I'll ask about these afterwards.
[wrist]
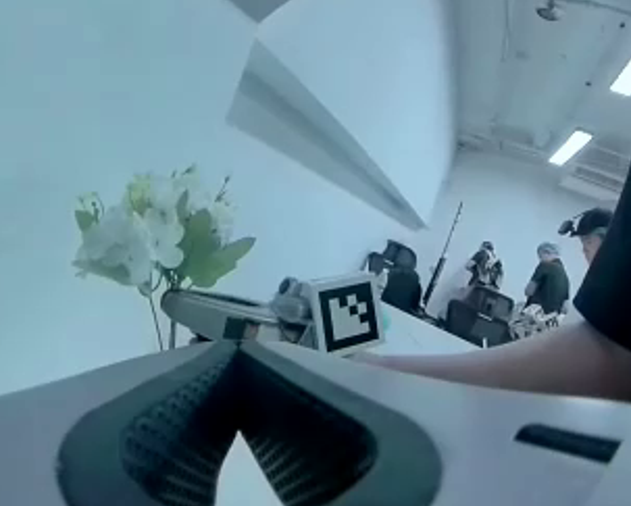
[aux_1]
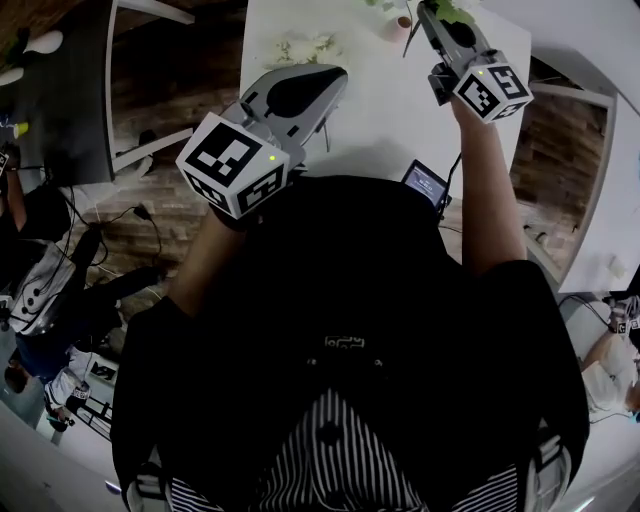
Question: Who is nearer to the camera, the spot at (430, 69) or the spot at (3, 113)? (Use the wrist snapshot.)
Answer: the spot at (3, 113)

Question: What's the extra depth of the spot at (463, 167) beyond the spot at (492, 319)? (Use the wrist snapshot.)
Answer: 2.53 meters

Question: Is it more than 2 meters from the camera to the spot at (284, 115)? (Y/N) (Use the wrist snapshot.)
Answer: N

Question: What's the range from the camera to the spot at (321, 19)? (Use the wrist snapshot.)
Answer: 0.66 meters

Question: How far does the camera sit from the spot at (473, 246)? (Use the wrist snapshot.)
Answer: 4.40 meters

